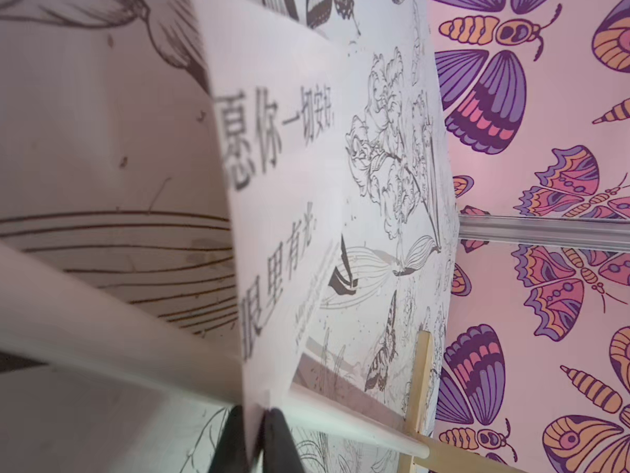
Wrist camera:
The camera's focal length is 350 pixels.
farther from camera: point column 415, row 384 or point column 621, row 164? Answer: point column 621, row 164
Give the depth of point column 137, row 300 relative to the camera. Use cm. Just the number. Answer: 8.8
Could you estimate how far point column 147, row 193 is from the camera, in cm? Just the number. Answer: 8.8
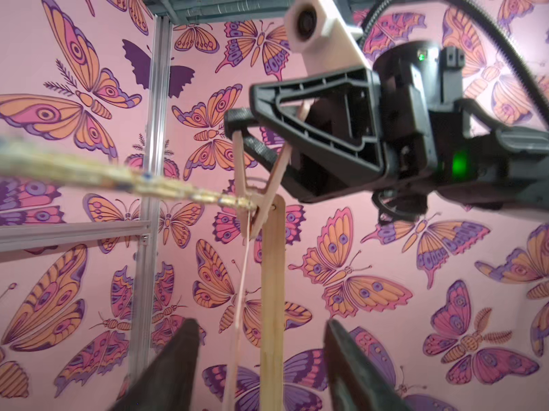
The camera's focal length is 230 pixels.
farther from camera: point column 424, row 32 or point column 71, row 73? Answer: point column 424, row 32
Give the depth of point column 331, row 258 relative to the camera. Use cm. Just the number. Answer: 55.3
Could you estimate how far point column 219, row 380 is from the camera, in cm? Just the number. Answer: 58.3
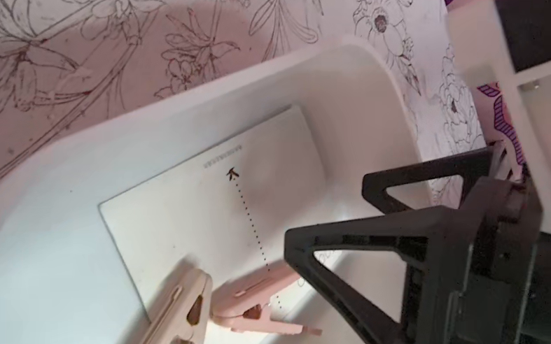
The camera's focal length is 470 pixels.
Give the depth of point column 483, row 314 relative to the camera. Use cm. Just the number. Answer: 17.2
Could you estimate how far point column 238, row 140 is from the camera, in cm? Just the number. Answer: 26.1
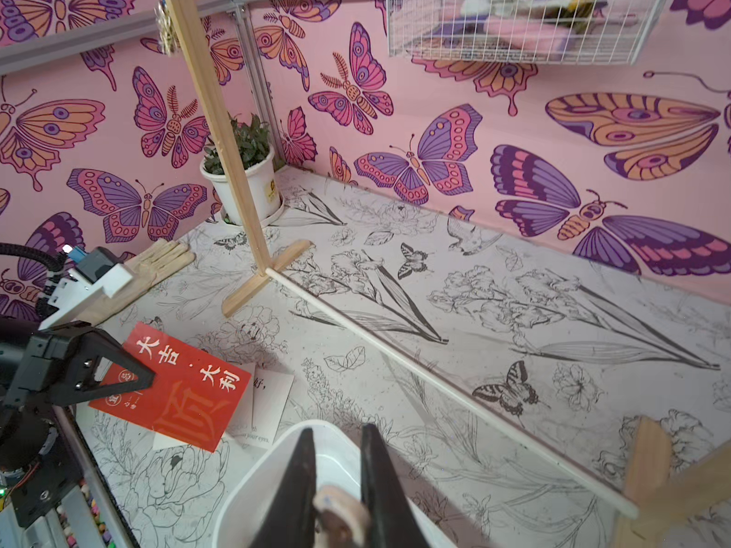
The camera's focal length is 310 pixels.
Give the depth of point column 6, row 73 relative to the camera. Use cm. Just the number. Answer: 44.2
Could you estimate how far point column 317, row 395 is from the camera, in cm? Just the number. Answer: 45.5
